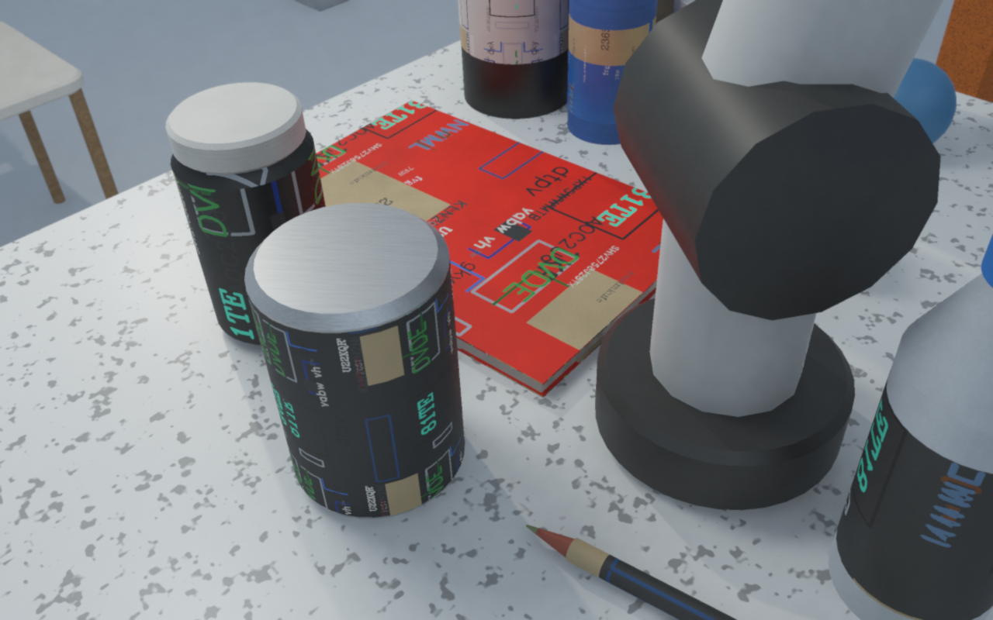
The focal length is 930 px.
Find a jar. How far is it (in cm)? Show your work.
Pixel: (240, 183)
Edges: (190, 229), (322, 190)
Apparent size = √((322 − 190)² + (229 − 190)²) = 138 px
Real size ≈ 6.1 cm
Depth = focal length × real size ÷ apparent size = 930 × 6.1 ÷ 138 = 41.1 cm
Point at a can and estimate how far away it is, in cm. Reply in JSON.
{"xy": [361, 356], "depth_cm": 31.9}
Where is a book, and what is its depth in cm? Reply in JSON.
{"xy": [509, 235], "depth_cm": 51.2}
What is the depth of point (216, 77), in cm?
280.9
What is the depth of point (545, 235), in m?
0.511
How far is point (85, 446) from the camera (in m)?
0.417
